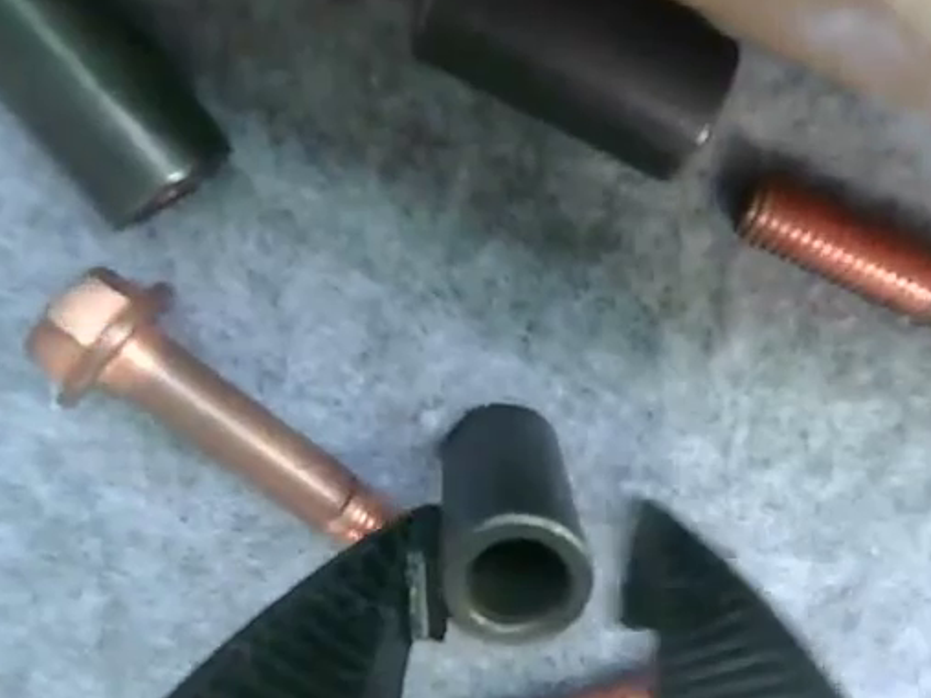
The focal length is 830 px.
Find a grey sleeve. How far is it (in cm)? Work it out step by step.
Location: (85, 78)
Edge pixels: (14, 115), (131, 19)
Apparent size = √((131 - 14)² + (115 - 19)²) = 151 px
Physical size ≈ 1.8 cm
Distance = focal length · physical size / apparent size = 830 · 1.8 / 151 = 9.9 cm
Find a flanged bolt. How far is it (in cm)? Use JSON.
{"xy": [197, 399], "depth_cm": 12.1}
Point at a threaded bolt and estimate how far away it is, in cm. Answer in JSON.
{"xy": [911, 283], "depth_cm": 10.9}
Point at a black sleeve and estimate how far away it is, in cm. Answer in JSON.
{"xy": [583, 43], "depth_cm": 9.7}
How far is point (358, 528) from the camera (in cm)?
13.1
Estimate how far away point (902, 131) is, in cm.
11.2
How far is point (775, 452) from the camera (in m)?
0.13
